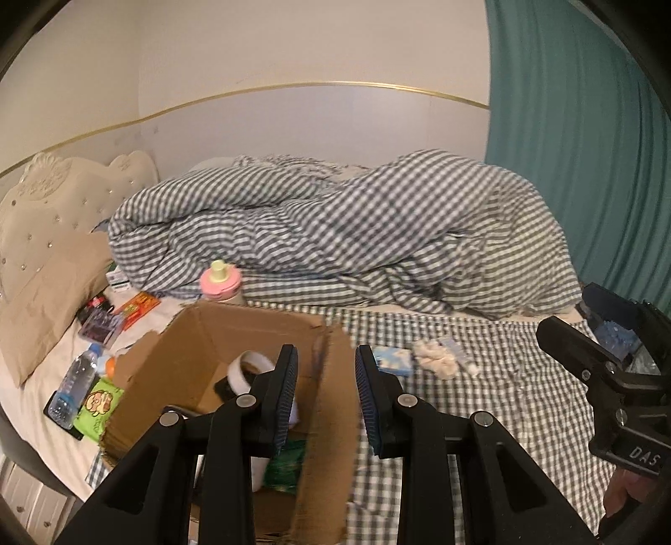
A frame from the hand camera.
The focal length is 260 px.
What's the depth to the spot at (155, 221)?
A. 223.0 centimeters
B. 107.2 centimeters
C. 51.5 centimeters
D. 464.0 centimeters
C.
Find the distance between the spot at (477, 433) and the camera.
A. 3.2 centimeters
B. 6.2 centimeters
B.
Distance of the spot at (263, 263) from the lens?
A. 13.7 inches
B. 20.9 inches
B.
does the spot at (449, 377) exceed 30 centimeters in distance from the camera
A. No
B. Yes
B.
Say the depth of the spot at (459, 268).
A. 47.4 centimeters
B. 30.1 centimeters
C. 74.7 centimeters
A.
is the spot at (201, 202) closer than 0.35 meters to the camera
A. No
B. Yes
A.
